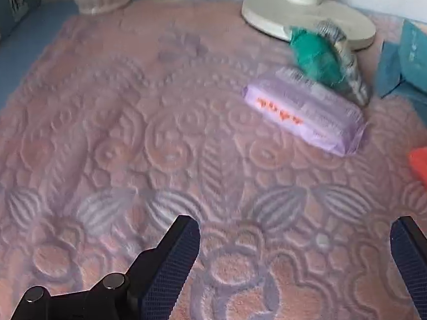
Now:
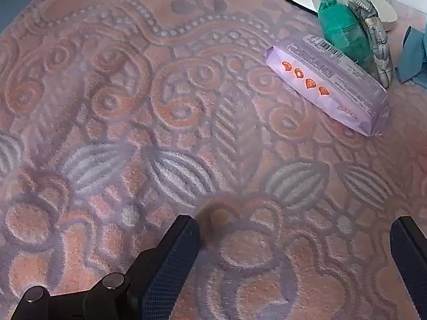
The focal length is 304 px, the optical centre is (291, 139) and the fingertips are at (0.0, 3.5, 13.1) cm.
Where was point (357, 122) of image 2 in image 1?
[331, 144]
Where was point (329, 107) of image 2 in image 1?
[305, 134]
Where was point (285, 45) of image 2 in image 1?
[258, 82]
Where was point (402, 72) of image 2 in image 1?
[378, 88]
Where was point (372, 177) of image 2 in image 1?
[349, 194]
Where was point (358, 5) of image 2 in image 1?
[325, 31]
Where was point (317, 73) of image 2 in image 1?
[290, 104]
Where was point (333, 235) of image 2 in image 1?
[311, 251]
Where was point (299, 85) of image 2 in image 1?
[275, 117]
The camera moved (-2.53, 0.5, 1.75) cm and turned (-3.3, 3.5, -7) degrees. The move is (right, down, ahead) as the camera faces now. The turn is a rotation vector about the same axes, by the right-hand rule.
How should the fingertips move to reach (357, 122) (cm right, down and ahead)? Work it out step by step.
In image 1: (331, 144)
Lens distortion: small
Without the rotation = (331, 144) rotated by (3.3, -3.5, 7) degrees = (312, 130)
Shift in x = 312 - 357 = -45 px
Pixels from centre = 312 - 291 = 21 px
Depth = (focal length * move right - pixels from centre * move ahead) / shift = (304 * (-2.53) - 21 * 1.75) / (-45) = (-769.12 - 36.75) / (-45) = -805.87 / (-45) = 17.9 cm
Right of the camera = (x - centre x) * depth / focal length = (357 - 291) * 17.9 / 304 = 3.9 cm
Down from the camera = (y - centre y) * depth / focal length = (122 - 139) * 17.9 / 304 = -1.0 cm
Offset = (right, down, depth) - fingertips = (3.9, -1.0, 17.9) - (0.0, 3.5, 13.1) = (3.9, -4.5, 4.8) cm
Would closing now pinch that exact spot? no
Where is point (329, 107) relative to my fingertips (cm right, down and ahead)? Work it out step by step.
In image 1: (305, 134)
Lens distortion: small
Without the rotation = (305, 134) rotated by (3.3, -3.5, 7) degrees = (288, 117)
Shift in x = 288 - 329 = -41 px
Pixels from centre = 288 - 291 = -3 px
Depth = (focal length * move right - pixels from centre * move ahead) / shift = (304 * (-2.53) - (-3) * 1.75) / (-41) = (-769.12 - (-5.25)) / (-41) = -763.87 / (-41) = 18.6 cm
Right of the camera = (x - centre x) * depth / focal length = (329 - 291) * 18.6 / 304 = 2.3 cm
Down from the camera = (y - centre y) * depth / focal length = (107 - 139) * 18.6 / 304 = -2.0 cm
Offset = (right, down, depth) - fingertips = (2.3, -2.0, 18.6) - (0.0, 3.5, 13.1) = (2.3, -5.5, 5.5) cm
Would closing now pinch that exact spot? no
